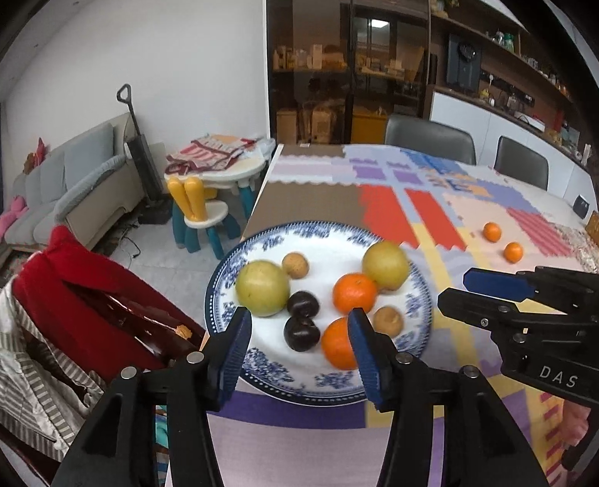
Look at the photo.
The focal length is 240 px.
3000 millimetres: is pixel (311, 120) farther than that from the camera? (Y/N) N
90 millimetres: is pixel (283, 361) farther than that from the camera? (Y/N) Y
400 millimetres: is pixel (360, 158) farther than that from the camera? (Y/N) Y
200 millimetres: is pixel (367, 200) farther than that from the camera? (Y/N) Y
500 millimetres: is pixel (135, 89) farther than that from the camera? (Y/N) Y
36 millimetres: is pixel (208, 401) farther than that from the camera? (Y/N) Y
